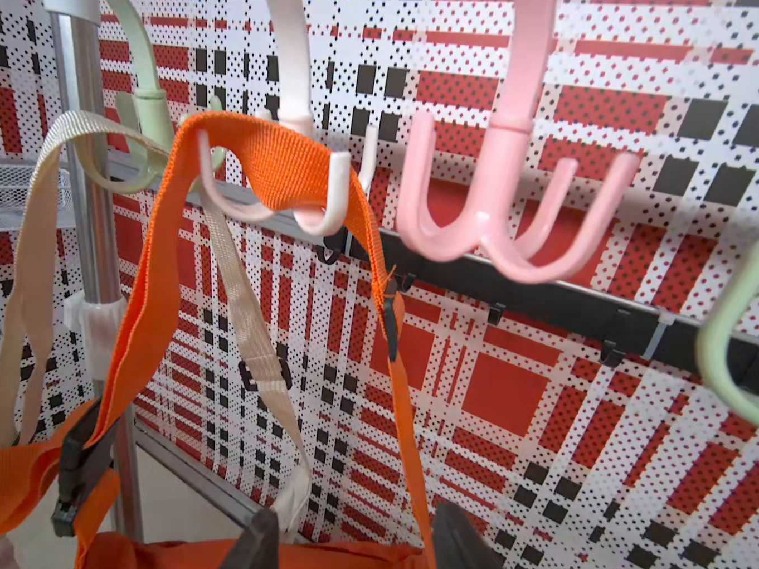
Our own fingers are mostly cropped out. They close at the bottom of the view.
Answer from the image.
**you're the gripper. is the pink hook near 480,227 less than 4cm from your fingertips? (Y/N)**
N

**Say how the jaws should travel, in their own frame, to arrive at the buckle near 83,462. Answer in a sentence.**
Measured from the fingertips in the gripper's frame, the buckle near 83,462 lies 12.9cm left, 4.5cm down and 6.8cm forward.

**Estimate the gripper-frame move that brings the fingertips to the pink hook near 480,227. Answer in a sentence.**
Using the gripper's own axes, the move from the fingertips to the pink hook near 480,227 is 3.7cm right, 6.3cm up and 4.8cm forward.

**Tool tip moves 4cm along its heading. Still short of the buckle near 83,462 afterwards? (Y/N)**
Y

